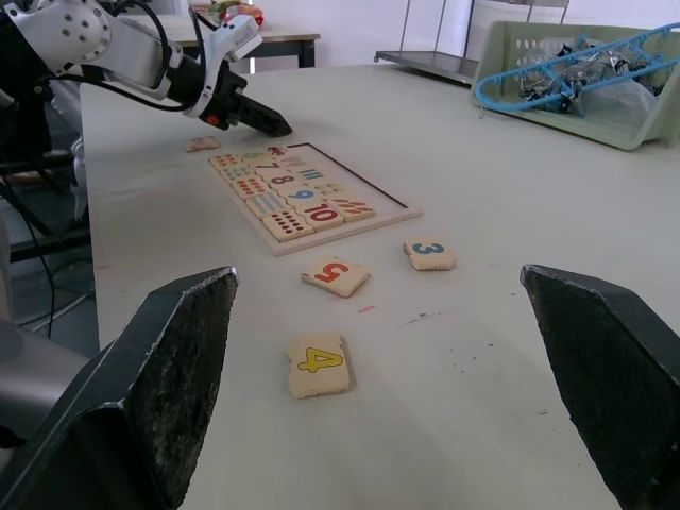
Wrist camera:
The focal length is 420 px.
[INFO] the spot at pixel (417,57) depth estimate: 85.3 cm
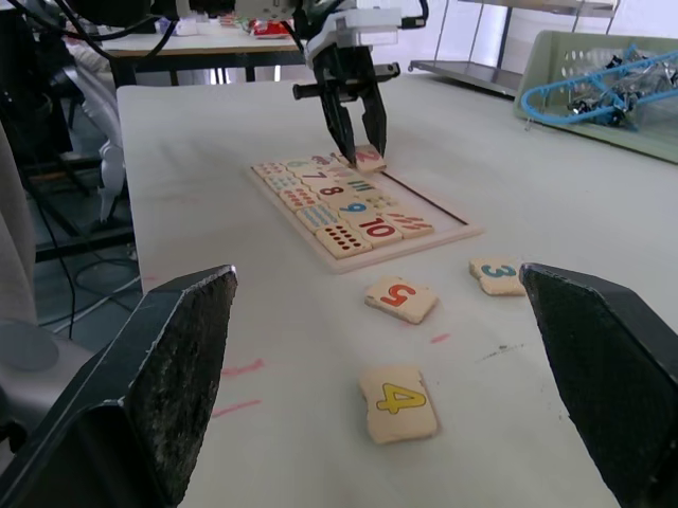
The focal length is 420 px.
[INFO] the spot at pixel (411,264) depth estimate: 26.9 cm
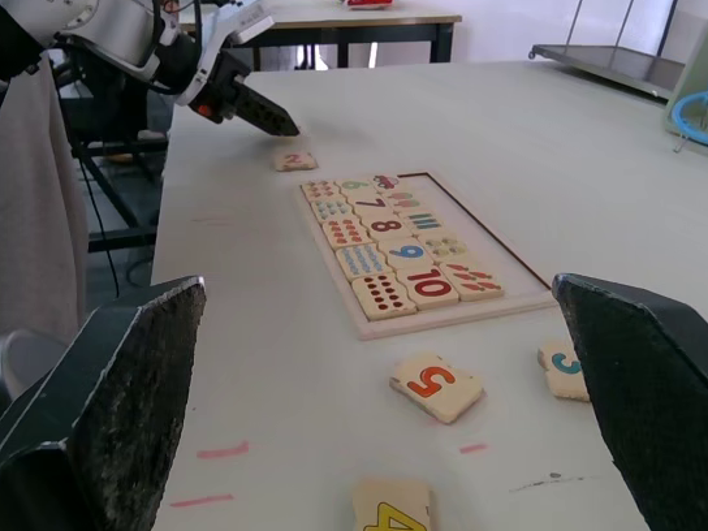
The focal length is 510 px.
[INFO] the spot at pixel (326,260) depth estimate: 32.0 cm
